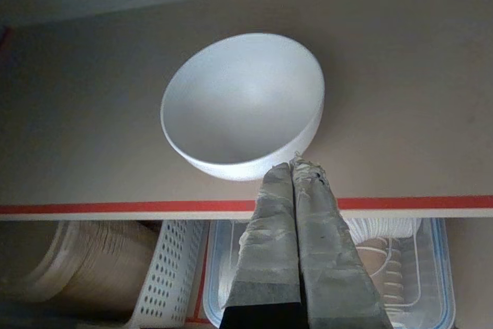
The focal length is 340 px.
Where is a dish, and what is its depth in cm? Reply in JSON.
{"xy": [242, 104], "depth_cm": 29.9}
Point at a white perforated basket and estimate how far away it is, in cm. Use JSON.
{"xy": [164, 272], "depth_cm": 55.5}
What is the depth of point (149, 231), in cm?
56.5
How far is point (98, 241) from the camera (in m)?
0.451
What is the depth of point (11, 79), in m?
0.402
